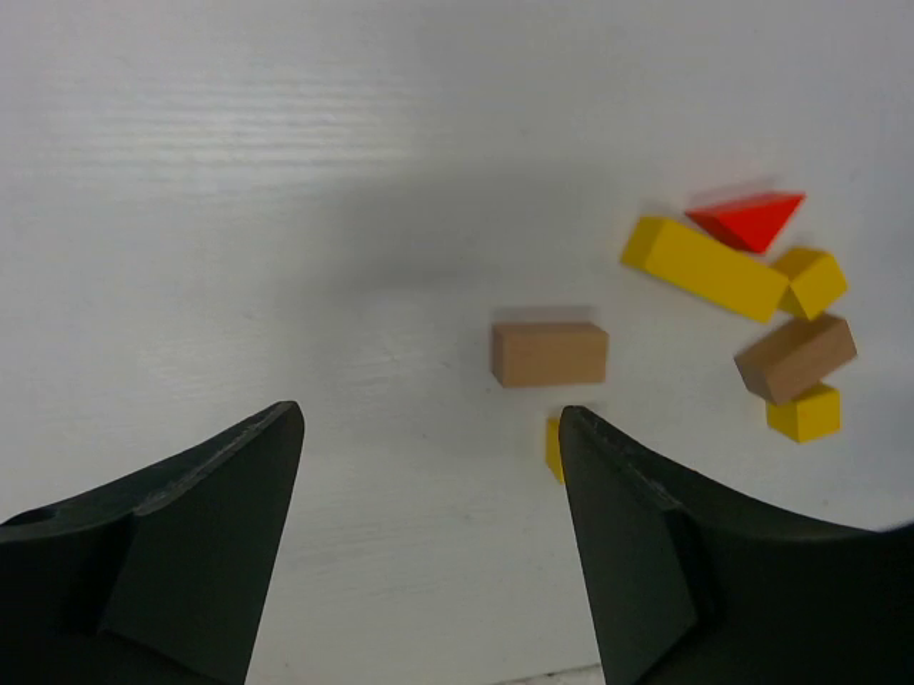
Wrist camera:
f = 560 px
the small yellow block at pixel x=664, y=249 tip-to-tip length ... 78 mm.
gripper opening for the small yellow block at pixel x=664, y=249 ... 25 mm.
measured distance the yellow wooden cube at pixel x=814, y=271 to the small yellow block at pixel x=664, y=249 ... 81 mm.
